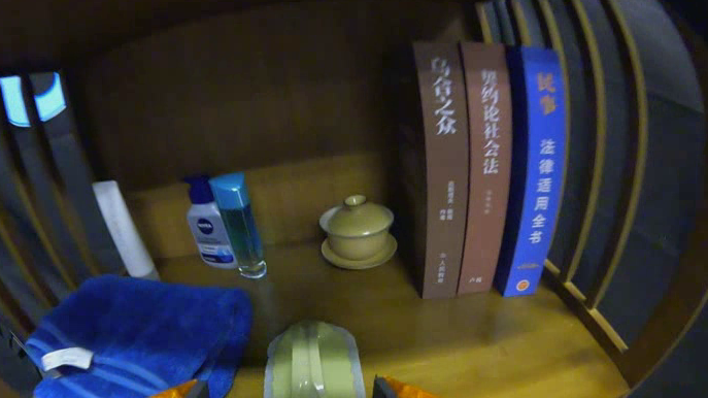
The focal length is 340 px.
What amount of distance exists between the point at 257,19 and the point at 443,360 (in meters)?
0.445

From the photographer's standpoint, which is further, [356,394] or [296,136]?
[296,136]

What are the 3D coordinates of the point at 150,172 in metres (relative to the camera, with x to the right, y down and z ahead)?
(-0.264, -0.050, 0.390)

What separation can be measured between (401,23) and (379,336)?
1.303ft

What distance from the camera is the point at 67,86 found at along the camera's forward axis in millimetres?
301

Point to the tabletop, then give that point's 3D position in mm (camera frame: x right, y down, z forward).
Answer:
(500, 355), at (130, 140, 236)

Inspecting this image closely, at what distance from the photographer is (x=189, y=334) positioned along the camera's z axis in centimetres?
21.1

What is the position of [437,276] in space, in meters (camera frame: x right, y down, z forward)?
(0.081, 0.081, 0.306)

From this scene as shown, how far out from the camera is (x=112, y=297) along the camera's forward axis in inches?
9.40

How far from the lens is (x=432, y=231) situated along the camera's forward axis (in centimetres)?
28.5

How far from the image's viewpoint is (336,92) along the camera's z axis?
0.385m

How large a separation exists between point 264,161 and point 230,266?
6.25 inches

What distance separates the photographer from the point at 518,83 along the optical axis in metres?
0.227

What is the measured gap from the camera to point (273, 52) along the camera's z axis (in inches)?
14.00

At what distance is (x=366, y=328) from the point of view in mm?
284

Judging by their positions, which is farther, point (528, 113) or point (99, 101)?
point (99, 101)

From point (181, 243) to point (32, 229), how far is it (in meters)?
0.229

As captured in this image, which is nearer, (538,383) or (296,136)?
(538,383)
